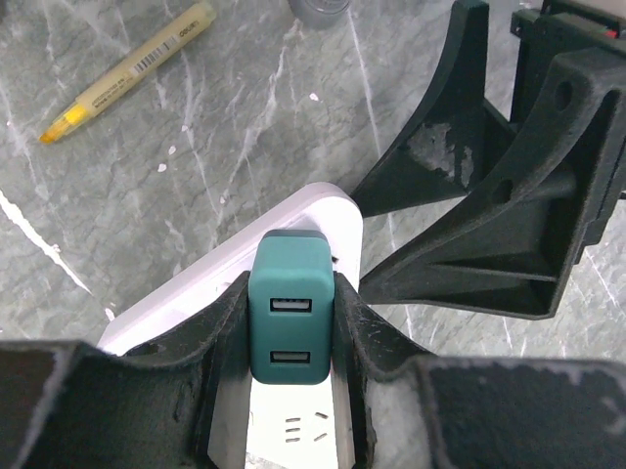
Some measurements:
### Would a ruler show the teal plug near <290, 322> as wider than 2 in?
no

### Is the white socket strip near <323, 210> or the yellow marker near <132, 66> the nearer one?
white socket strip

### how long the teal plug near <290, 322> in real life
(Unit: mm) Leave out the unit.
54

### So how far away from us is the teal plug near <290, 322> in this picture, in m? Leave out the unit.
0.114

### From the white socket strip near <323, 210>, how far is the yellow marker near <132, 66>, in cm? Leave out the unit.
11.9

